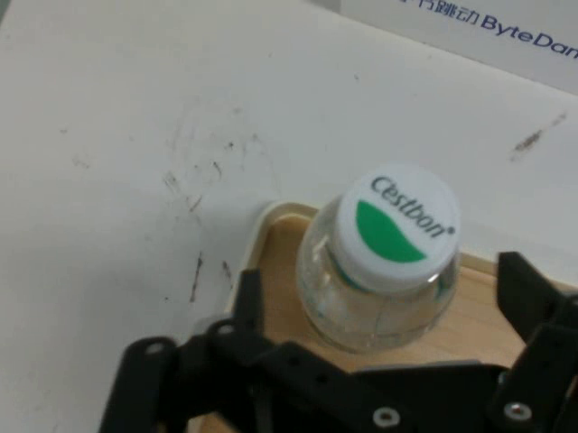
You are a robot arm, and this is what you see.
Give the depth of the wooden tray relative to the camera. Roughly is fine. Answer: ~0.31 metres.
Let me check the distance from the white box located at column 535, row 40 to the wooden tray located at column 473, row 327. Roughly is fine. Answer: ~0.17 metres.
